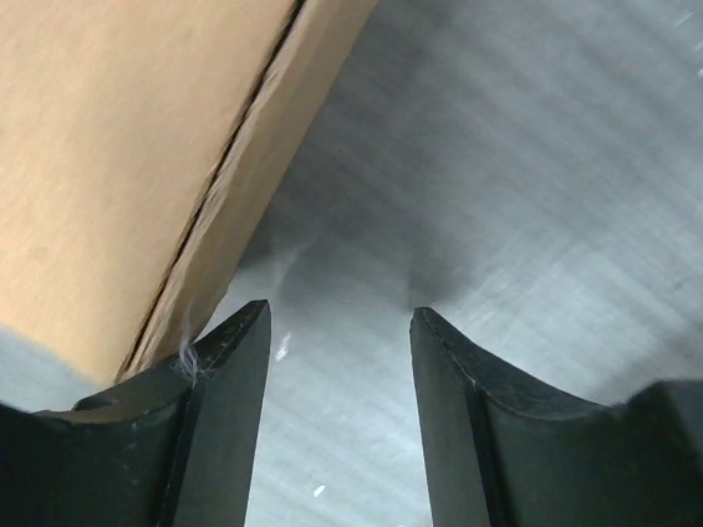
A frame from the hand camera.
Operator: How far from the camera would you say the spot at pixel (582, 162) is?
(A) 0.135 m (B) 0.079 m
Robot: (A) 0.135 m
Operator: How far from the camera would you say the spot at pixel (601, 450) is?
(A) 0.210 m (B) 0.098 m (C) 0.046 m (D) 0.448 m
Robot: (C) 0.046 m
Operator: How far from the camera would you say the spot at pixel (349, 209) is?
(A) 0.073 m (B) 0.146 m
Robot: (B) 0.146 m
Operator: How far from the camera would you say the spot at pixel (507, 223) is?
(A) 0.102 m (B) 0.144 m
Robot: (B) 0.144 m
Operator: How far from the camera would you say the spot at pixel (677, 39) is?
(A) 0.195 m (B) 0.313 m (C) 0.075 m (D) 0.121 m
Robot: (D) 0.121 m
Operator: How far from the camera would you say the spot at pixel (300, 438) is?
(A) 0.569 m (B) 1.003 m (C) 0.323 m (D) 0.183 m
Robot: (D) 0.183 m
